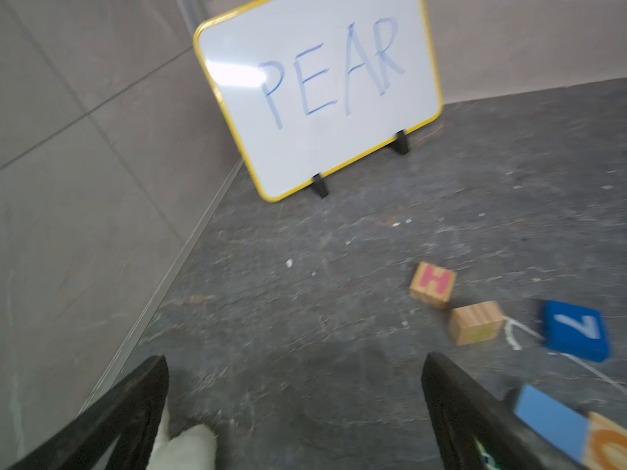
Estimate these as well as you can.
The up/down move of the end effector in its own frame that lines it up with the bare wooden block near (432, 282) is 6 centimetres down.
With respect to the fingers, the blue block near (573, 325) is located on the right.
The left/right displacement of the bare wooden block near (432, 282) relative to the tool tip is 12 centimetres right.
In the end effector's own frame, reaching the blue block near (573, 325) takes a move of 20 centimetres right, 5 centimetres down and 7 centimetres forward.
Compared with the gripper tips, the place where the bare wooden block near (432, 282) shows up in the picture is higher.
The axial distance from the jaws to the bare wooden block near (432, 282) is 12 centimetres.
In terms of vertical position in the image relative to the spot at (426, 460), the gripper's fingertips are further up.
